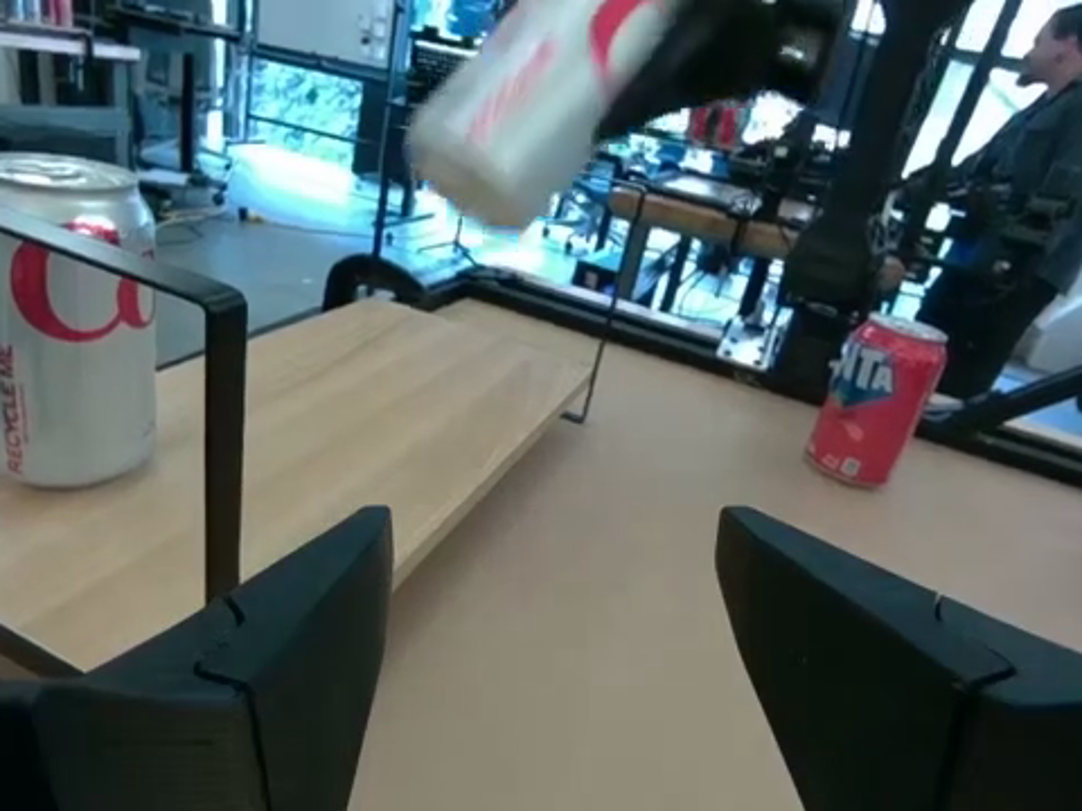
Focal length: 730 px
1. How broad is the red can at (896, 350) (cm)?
7
